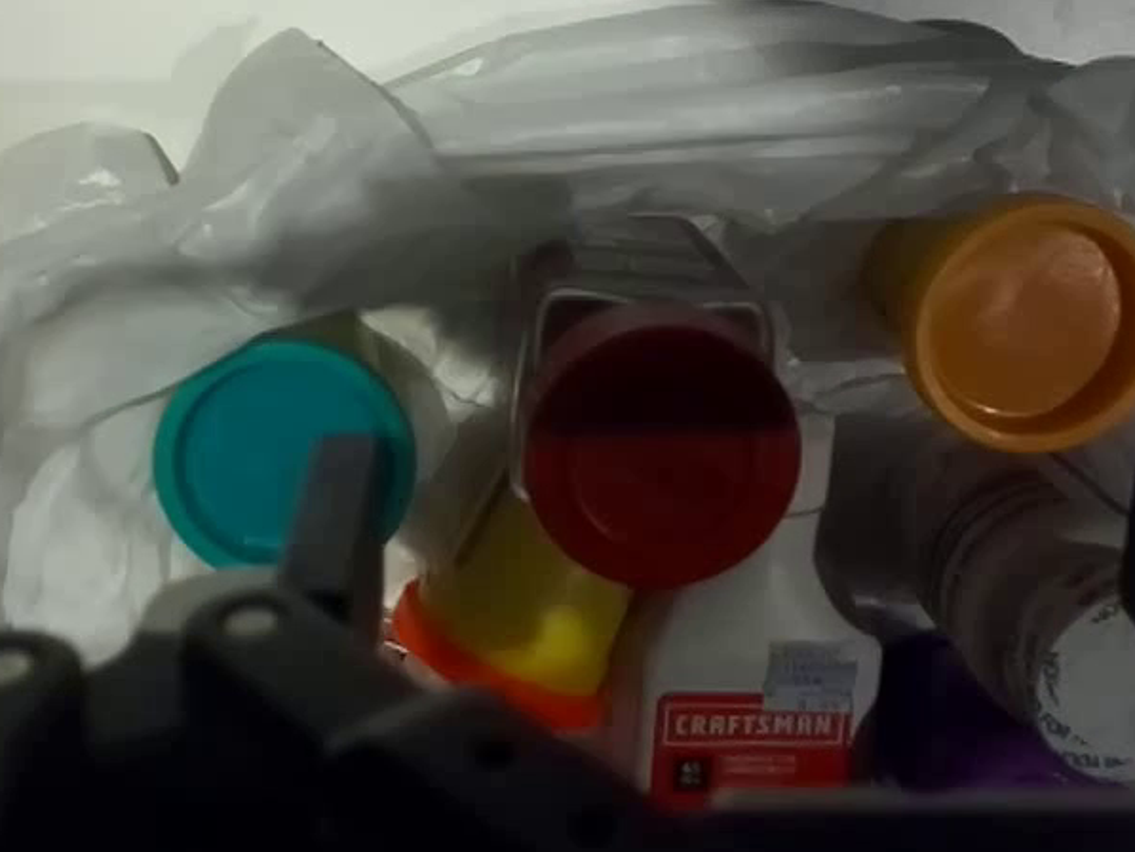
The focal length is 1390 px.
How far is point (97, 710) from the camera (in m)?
0.111
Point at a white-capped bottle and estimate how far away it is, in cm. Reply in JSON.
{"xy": [1080, 655], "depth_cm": 25.7}
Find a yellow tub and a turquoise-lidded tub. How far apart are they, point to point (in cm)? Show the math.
Yellow tub: at (519, 611), depth: about 29.2 cm
Turquoise-lidded tub: at (263, 459), depth: about 26.9 cm
Offset across the image: about 6.1 cm
Depth offset = 29.2 - 26.9 = 2.3 cm
Straight-line distance = sqrt(offset across the image^2 + depth offset^2) = sqrt(6.1^2 + 2.3^2) = 6.5 cm
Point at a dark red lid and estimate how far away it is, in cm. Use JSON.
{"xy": [662, 447], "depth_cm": 24.1}
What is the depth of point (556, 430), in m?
0.242
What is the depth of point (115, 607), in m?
0.319
